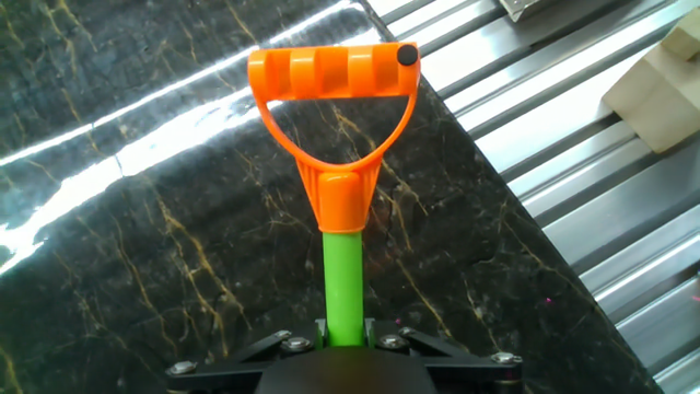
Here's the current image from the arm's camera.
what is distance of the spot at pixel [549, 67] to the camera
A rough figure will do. Somewhere near 388 mm.
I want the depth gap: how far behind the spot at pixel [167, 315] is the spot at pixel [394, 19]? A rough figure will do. Close to 59 mm.
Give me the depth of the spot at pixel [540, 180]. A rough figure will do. Maybe 363 mm.
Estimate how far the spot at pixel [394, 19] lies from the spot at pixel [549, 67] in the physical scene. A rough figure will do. It's about 129 mm.
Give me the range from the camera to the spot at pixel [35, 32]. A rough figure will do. I'd say 409 mm.
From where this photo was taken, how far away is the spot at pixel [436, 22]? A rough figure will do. Looks like 401 mm.
